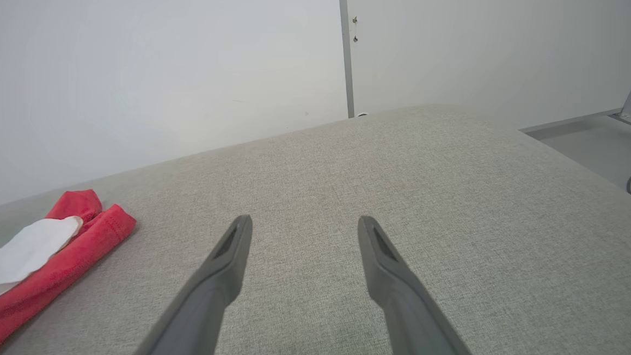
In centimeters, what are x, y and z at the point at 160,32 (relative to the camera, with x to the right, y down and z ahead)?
(-28.8, -26.9, 47.4)

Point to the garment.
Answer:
[36,264]

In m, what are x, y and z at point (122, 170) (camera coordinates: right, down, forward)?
(-0.450, -0.016, 0.595)

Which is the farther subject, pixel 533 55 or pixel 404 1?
pixel 533 55

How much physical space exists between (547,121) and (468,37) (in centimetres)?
47.2

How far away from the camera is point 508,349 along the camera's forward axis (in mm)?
157

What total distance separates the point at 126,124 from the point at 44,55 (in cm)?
17.9

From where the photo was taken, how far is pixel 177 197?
0.31 metres

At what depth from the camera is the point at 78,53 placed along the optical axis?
457 mm

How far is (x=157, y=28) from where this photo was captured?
46.8 centimetres

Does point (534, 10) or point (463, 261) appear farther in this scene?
point (534, 10)

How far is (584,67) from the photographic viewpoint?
817 millimetres

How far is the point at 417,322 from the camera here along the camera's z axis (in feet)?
0.23

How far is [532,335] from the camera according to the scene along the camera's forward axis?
16.1 centimetres

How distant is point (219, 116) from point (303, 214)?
0.42 m

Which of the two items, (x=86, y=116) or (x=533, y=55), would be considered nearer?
(x=86, y=116)

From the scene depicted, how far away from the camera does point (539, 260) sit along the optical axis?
7.82 inches

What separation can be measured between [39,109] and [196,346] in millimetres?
702
